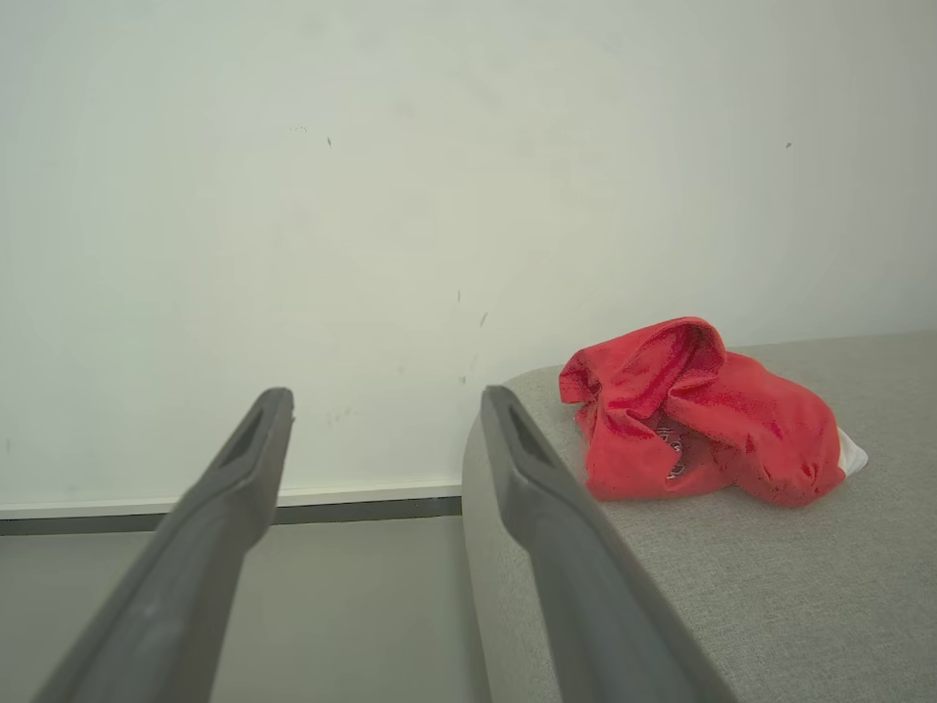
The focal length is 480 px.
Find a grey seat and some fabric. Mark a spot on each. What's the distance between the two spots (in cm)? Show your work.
Grey seat: at (847, 599), depth ≈ 23.2 cm
Fabric: at (700, 426), depth ≈ 28.6 cm
Difference in the image plane ≈ 9.7 cm
Depth difference = 28.6 - 23.2 = 5.4 cm
Total distance = √(difference in the image plane² + depth difference²) = √(9.7² + 5.4²) = 11.1 cm
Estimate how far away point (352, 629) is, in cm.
64.3
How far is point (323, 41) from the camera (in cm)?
52.5
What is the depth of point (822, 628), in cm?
22.3
